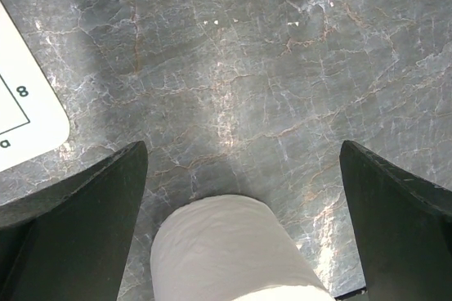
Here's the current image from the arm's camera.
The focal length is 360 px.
Prompt: fingers to the white roll @ (226, 258) how far
A: 10.1 cm
B: 6.2 cm
C: 26.9 cm
D: 16.5 cm
Response: A: 10.1 cm

